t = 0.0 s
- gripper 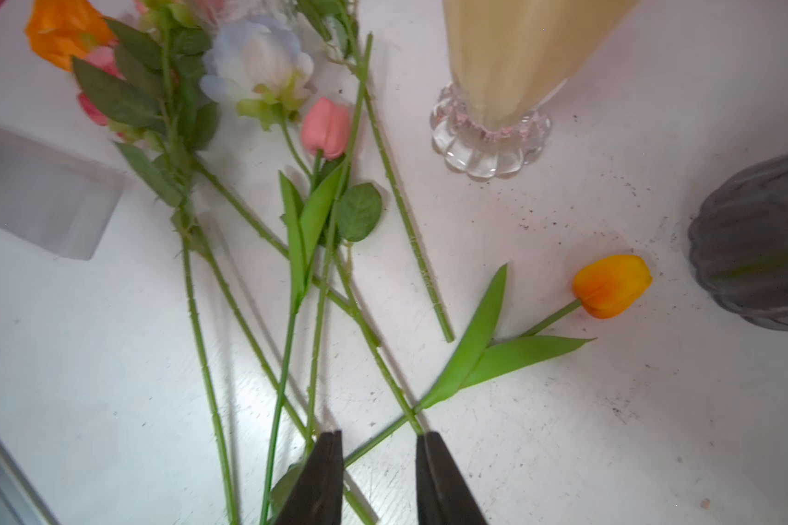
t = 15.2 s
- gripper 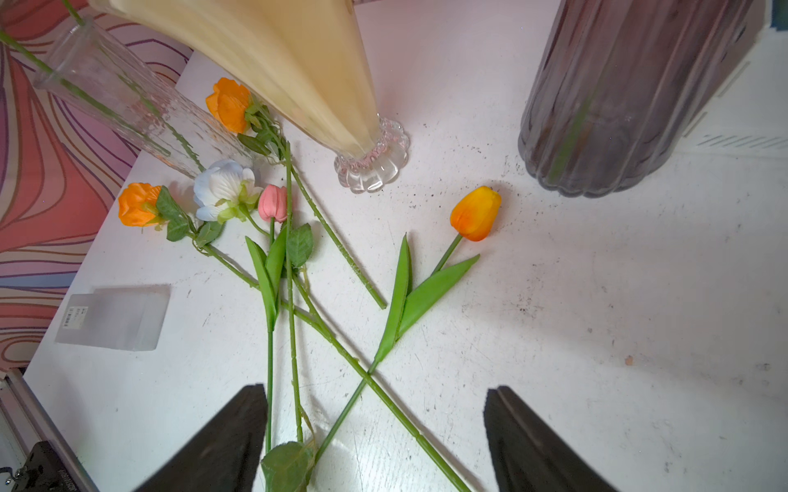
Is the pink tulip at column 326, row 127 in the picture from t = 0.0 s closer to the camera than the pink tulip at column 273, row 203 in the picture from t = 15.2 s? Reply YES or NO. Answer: YES.
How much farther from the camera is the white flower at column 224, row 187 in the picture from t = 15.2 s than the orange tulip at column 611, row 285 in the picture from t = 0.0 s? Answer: 0.13 meters.
